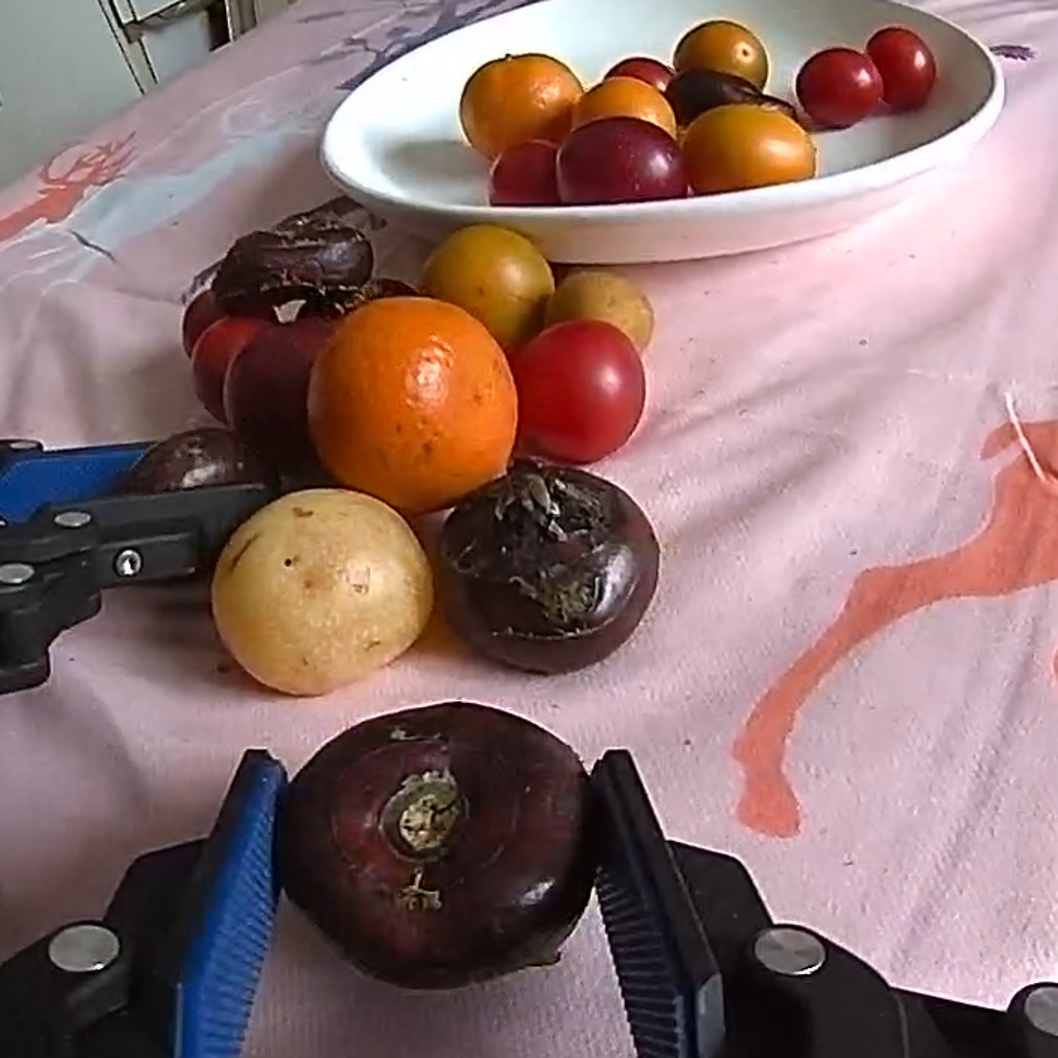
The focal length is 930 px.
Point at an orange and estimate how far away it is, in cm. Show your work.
Pixel: (414, 397)
Edge pixels: (412, 297), (412, 513)
Apparent size = 513 - 297 = 216 px
True size ≈ 4.3 cm
Distance = focal length · true size / apparent size = 930 · 4.3 / 216 = 18.5 cm
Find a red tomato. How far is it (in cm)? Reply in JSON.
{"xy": [580, 370], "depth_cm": 20.0}
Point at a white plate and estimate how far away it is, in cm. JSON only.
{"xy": [397, 147], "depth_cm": 35.4}
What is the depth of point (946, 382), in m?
0.20
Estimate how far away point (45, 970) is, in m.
0.07
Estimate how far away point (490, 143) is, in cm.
30.9
